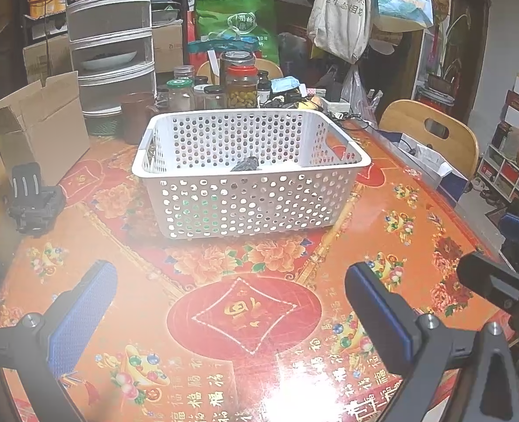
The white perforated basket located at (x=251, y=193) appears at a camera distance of 31.6 cm.
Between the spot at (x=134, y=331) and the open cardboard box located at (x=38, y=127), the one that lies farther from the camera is the open cardboard box located at (x=38, y=127).
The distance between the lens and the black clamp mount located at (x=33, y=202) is 32.2 cm.
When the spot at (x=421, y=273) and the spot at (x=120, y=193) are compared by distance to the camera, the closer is the spot at (x=421, y=273).
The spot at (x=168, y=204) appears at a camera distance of 31.0 cm.
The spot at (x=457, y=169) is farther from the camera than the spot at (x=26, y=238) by 35.0 cm.
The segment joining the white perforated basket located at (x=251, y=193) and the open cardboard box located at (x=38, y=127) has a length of 41.3 cm.
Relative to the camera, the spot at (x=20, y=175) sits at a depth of 31.1 cm.
